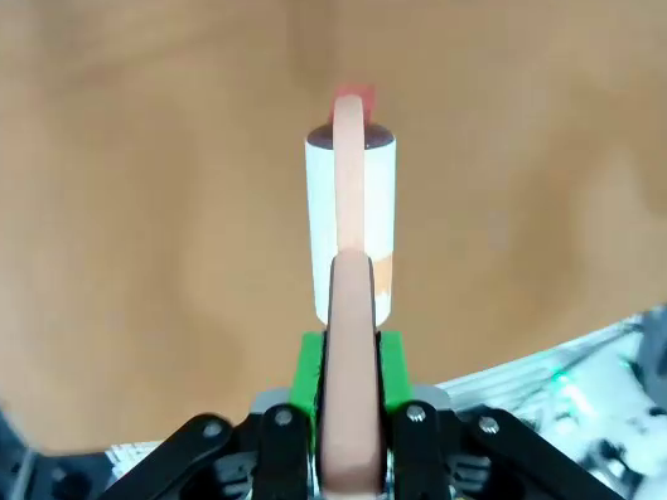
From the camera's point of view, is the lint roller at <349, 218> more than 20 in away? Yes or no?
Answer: no
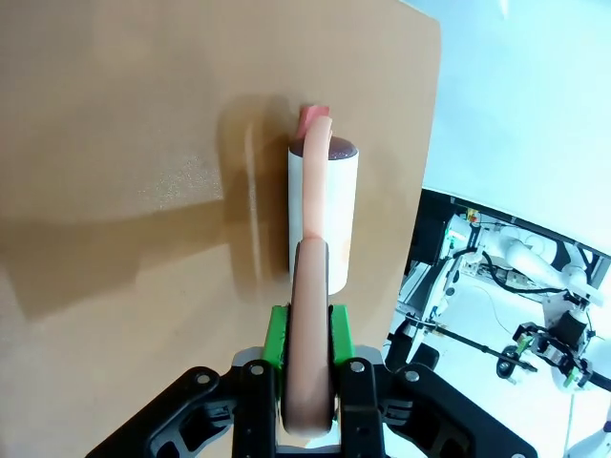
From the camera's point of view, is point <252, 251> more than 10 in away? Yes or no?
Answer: no
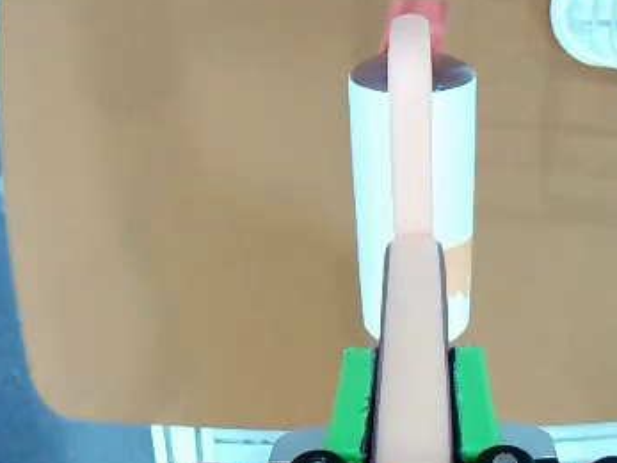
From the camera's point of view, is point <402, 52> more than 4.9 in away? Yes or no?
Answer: yes
